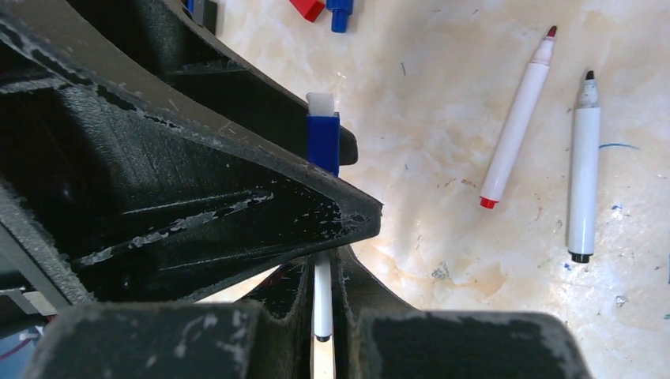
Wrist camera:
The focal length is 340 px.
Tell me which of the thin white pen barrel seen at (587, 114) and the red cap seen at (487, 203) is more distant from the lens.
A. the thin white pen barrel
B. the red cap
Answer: B.
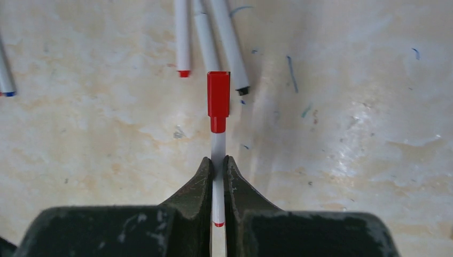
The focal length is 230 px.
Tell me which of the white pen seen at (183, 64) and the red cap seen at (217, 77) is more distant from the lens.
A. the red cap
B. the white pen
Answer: B.
